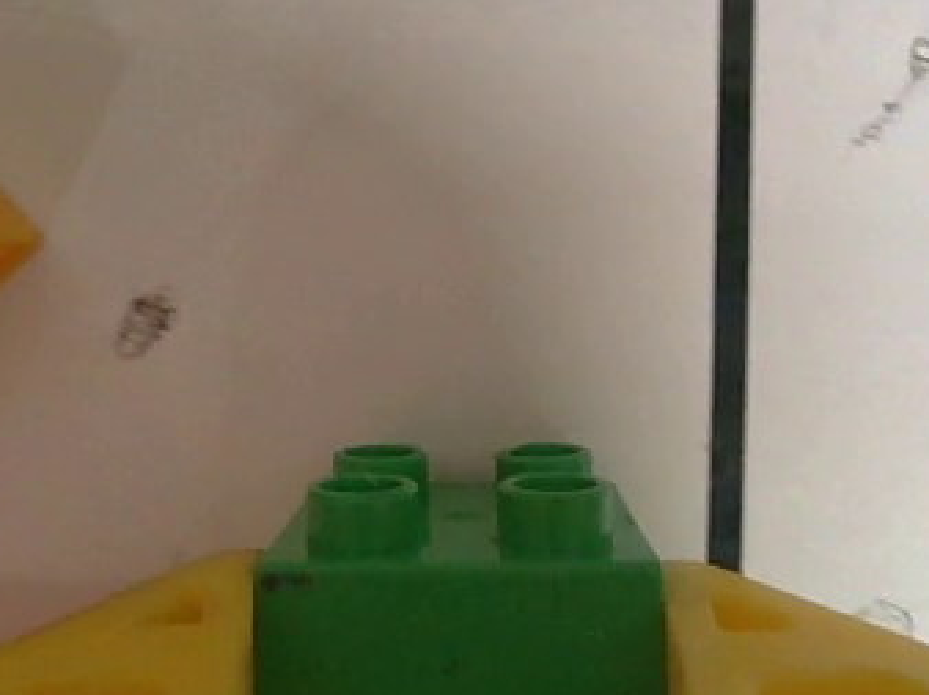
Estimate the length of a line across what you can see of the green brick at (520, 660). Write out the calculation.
Actual span ≈ 2.9 cm
Edges: (254, 660), (666, 660)
Apparent span = 666 - 254 = 412 px
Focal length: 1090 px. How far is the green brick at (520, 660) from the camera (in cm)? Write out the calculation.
Depth = focal length · actual span / apparent span = 1090 · 2.9 / 412 = 7.7 cm
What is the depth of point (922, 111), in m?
0.117
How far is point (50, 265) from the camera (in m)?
0.117
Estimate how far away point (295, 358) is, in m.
0.116
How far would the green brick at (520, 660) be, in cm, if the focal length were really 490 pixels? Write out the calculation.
Depth = focal length · actual span / apparent span = 490 · 2.9 / 412 = 3.4 cm
